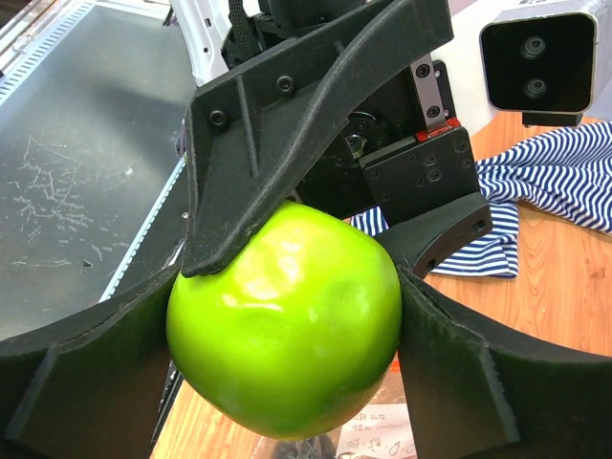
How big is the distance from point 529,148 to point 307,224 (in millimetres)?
532

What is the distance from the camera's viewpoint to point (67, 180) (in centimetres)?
54.6

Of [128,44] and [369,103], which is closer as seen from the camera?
[369,103]

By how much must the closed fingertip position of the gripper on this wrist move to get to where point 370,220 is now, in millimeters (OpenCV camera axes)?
(96, -28, 347)

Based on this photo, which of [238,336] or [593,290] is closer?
[238,336]

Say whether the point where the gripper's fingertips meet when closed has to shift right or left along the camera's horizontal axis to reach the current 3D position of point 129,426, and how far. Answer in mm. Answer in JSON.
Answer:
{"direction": "left", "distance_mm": 40}

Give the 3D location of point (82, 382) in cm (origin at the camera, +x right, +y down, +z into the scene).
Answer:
(-4.6, 3.2, 7.7)

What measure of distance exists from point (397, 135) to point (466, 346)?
123 millimetres

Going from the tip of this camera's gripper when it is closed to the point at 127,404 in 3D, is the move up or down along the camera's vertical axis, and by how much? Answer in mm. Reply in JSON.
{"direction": "down", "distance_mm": 27}

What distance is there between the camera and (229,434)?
1.317ft

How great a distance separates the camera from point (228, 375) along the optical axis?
0.098m

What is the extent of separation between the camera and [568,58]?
0.465 feet

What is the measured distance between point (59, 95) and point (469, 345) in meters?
0.749

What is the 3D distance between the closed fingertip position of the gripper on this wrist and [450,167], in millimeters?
94

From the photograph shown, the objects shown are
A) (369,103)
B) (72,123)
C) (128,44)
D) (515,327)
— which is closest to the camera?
(369,103)

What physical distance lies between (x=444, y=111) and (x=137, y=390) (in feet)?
0.529

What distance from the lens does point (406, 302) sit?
119mm

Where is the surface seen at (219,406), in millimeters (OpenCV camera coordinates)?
(-24, 52, 106)

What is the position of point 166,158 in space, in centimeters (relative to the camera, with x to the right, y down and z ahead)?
(-20.8, -10.5, 56.5)

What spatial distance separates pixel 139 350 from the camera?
0.337ft

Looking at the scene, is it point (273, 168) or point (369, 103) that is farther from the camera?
point (369, 103)

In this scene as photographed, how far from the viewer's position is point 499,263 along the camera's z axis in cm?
46.6

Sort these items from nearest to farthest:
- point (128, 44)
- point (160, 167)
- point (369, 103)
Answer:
point (369, 103)
point (160, 167)
point (128, 44)

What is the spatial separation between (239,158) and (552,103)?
0.135 meters

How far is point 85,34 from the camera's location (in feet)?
2.282

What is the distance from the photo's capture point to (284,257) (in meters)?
0.102

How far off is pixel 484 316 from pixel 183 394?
0.408 m
